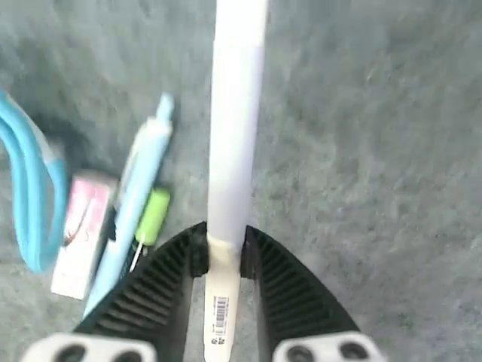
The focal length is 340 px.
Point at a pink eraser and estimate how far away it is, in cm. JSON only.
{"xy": [81, 234], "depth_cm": 15.4}
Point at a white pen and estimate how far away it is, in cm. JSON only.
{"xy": [234, 114], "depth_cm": 9.8}
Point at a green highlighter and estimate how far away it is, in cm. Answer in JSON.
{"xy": [154, 215], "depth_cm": 15.6}
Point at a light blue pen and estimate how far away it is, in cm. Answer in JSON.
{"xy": [140, 173], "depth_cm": 15.4}
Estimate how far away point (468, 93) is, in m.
0.150
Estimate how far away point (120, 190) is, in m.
0.161
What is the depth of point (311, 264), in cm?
17.5
